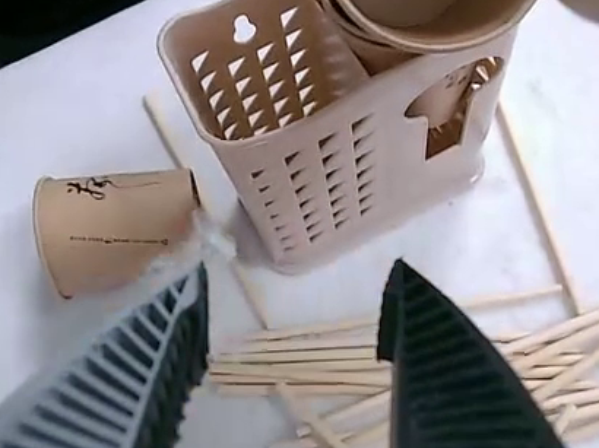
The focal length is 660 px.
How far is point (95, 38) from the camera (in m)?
0.453
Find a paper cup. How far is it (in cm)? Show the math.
Position in the image: (102, 228)
Endpoints: (37, 239), (192, 229)
Apparent size = sqrt((192 - 37)^2 + (239 - 229)^2) = 155 px
Real size ≈ 8.1 cm
Distance from the camera = focal length * real size / apparent size = 660 * 8.1 / 155 = 34.5 cm
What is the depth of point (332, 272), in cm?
36.1
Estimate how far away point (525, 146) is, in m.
0.373
